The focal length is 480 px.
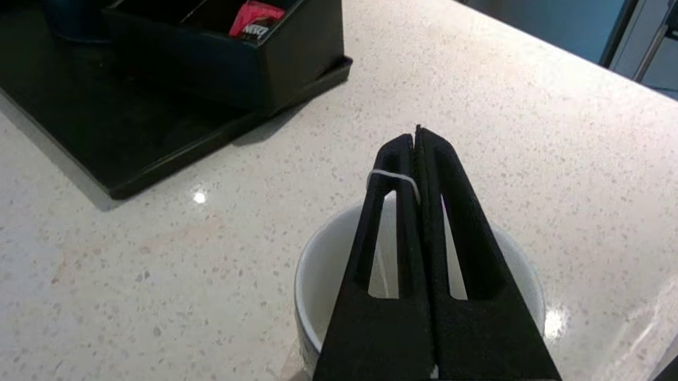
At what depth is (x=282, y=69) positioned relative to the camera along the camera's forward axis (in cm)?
36.3

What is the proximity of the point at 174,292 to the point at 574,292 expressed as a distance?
9.25 inches

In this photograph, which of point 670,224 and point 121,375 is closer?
point 121,375

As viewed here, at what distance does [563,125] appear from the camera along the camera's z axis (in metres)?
0.398

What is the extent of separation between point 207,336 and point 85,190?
0.506ft

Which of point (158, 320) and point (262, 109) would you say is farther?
point (262, 109)

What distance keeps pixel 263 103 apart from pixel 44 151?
6.61 inches

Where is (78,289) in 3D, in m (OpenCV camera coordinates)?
(-0.148, 0.056, 0.284)

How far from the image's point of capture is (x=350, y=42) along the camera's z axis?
0.501 meters

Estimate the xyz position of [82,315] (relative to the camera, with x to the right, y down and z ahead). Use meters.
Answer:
(-0.139, 0.068, 0.272)

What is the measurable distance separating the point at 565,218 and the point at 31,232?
1.153ft

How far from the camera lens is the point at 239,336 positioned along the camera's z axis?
261 mm

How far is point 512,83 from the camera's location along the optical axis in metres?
0.448

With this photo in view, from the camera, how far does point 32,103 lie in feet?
1.339

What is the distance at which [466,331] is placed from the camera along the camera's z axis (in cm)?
7.5

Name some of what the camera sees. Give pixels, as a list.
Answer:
- string [392,176]

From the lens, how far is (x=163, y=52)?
15.21 inches
